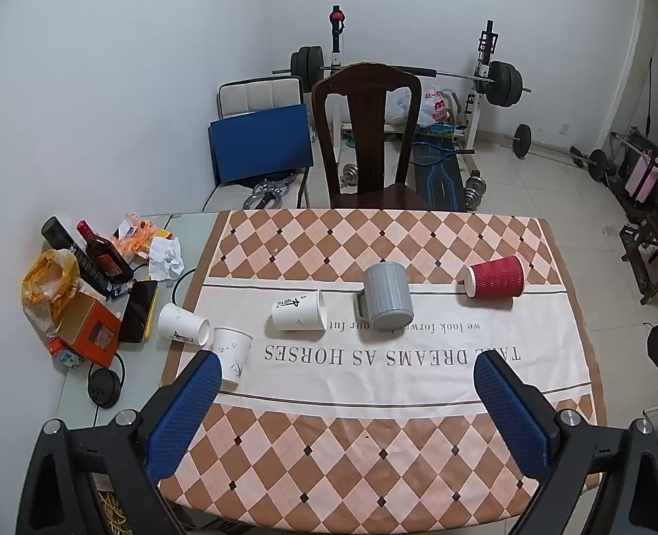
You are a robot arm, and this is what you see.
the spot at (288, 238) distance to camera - 68.4 cm
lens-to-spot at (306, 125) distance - 119.0 cm
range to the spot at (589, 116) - 170.3 cm
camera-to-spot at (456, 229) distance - 66.8 cm
